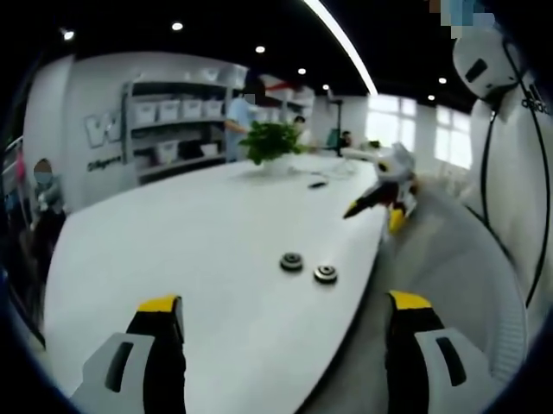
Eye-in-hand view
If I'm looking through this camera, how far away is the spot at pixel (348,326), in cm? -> 21.3
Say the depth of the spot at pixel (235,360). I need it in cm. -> 16.3
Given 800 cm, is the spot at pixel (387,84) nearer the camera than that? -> Yes
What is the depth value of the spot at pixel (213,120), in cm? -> 214.2
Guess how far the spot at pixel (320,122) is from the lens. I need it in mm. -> 4658
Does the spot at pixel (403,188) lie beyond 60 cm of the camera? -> No
